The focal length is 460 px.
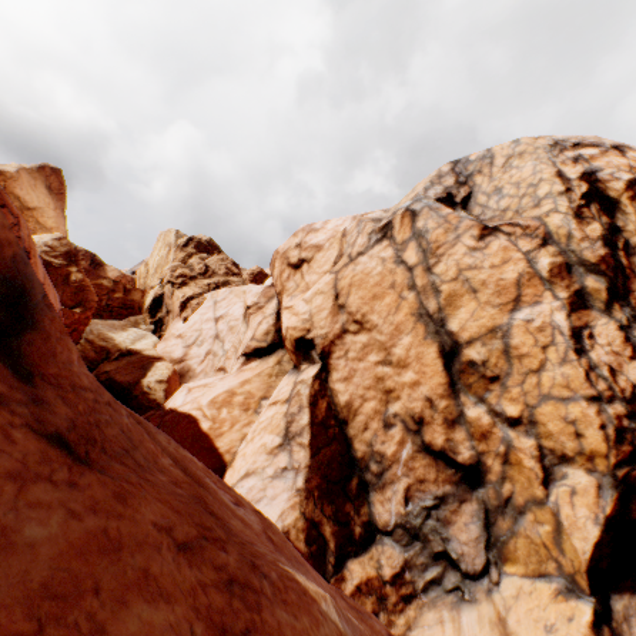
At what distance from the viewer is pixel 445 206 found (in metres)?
19.1

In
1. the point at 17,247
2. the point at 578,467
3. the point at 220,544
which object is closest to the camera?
the point at 17,247

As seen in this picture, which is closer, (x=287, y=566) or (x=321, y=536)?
(x=287, y=566)

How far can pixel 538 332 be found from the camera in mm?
15513

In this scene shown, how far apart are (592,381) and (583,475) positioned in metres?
2.89

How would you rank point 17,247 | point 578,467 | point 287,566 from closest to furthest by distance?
point 17,247
point 287,566
point 578,467

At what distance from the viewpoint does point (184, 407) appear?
2295cm

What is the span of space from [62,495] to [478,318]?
16230 mm

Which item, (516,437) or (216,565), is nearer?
(216,565)

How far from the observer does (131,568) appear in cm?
200

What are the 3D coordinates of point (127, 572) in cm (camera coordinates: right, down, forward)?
(-80, 108, 196)

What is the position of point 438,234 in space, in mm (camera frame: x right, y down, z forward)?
(4915, -3372, 18322)

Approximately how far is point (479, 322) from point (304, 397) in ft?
24.9

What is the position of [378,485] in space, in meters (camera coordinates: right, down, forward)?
(2.43, 6.62, 18.00)

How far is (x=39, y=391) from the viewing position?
2419mm

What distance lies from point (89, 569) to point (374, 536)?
56.0 ft

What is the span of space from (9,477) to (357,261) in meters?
19.3

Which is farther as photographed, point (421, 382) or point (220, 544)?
point (421, 382)

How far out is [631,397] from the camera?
46.1 ft

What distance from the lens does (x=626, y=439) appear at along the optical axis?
13493 millimetres

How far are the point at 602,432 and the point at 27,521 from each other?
612 inches

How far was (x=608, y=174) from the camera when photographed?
58.2 feet

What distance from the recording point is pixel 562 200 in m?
17.1
